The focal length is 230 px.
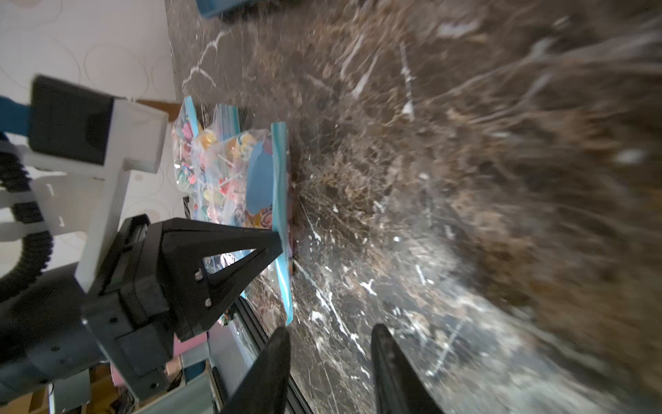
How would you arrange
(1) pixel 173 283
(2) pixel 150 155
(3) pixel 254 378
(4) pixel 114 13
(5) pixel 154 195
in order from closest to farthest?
(3) pixel 254 378, (2) pixel 150 155, (1) pixel 173 283, (4) pixel 114 13, (5) pixel 154 195

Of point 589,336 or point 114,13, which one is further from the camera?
point 114,13

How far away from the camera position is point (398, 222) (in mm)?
127

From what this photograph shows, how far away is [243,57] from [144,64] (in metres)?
0.473

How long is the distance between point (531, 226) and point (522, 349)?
0.047 meters

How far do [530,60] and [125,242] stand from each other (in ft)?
0.706

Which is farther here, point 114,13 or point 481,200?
point 114,13

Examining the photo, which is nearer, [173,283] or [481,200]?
[481,200]

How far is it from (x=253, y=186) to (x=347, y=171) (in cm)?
9.3

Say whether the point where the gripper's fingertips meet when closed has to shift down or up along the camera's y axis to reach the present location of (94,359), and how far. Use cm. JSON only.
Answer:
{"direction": "down", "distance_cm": 2.7}

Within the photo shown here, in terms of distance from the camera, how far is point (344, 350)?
0.185 meters

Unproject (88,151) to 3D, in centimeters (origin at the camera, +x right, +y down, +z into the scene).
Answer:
(-11.1, -2.3, 10.6)

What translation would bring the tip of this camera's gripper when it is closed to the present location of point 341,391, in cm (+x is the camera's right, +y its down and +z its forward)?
(1.0, 9.8, 10.3)

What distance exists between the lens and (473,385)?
0.110 metres

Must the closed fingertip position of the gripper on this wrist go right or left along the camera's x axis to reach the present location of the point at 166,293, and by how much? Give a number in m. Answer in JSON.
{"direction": "left", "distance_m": 0.085}

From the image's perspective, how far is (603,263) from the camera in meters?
0.072

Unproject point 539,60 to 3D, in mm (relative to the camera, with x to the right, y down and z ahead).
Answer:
(69, -44, 76)

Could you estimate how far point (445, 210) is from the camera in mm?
106

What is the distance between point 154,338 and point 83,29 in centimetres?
66.0

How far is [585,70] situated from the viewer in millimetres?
69

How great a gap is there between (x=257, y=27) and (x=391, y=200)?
0.195 metres

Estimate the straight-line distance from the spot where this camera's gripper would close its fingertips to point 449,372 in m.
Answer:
0.071

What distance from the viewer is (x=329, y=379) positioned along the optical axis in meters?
0.211

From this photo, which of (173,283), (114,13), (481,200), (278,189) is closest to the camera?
(481,200)

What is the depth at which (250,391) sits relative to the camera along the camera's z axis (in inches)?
2.47

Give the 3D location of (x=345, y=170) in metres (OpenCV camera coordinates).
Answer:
(0.011, -0.021, 0.152)

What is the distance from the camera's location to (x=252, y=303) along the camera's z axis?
1.139 ft
